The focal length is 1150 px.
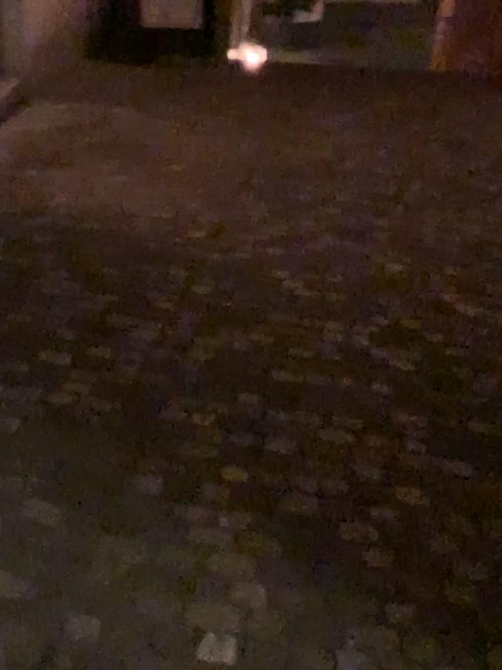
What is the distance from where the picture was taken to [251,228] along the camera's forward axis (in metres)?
4.80

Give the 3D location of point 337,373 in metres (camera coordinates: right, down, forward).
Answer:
(0.26, 0.12, 3.44)

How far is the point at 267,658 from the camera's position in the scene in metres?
2.05

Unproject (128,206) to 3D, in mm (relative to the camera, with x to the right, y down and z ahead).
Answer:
(-528, -549, 4907)

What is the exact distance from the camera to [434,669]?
209 centimetres

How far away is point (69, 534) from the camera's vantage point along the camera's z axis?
2.37 metres

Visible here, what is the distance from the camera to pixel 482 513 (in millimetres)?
2675

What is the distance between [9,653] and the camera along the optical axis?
6.51 ft

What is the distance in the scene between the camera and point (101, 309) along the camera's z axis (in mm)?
3700

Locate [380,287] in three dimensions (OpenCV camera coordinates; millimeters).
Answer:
(471, -172, 4242)

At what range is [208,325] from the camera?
3.68 metres

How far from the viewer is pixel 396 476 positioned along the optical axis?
9.27 ft
